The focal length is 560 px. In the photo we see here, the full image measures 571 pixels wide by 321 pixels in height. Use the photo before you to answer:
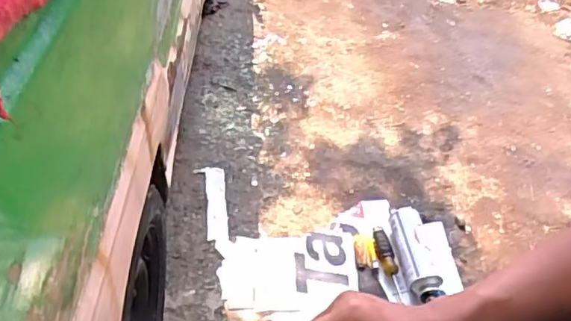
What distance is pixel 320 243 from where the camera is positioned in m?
1.128

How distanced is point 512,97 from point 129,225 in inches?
67.44

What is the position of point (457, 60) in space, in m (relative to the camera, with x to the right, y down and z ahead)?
(0.723, -0.419, 2.271)

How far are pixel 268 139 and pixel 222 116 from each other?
0.202 m

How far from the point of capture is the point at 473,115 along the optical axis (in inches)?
81.32

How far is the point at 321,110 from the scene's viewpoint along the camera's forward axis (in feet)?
6.793

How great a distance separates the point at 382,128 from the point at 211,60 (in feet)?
2.469

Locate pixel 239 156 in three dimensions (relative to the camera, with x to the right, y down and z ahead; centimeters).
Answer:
(-15.0, -1.7, 191.8)

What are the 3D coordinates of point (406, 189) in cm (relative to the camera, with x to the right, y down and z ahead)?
(39.7, 9.5, 182.4)

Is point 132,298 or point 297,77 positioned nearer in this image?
point 132,298

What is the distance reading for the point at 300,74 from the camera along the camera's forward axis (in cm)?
220.8

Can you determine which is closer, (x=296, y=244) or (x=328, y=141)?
(x=296, y=244)

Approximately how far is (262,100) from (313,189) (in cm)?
47.4

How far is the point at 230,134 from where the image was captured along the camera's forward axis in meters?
1.989

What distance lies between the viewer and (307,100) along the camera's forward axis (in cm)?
210.5

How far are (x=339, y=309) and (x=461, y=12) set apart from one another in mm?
2386

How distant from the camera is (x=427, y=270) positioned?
3.390 ft

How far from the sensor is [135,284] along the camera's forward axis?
124.2 centimetres

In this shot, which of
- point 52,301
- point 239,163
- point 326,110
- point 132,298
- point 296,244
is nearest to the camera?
point 52,301

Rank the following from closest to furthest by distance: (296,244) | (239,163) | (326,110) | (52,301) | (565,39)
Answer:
1. (52,301)
2. (296,244)
3. (239,163)
4. (326,110)
5. (565,39)

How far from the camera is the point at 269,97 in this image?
6.976ft

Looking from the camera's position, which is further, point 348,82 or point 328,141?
point 348,82

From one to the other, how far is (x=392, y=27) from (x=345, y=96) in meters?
0.558
